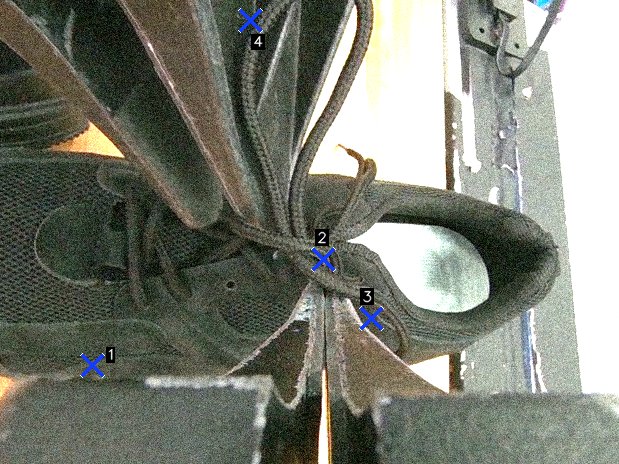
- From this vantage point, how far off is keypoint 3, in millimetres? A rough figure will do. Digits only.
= 173
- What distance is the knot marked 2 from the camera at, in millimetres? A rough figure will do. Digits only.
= 140
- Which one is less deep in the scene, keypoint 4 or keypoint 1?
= keypoint 4
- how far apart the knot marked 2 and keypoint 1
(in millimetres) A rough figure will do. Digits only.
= 99
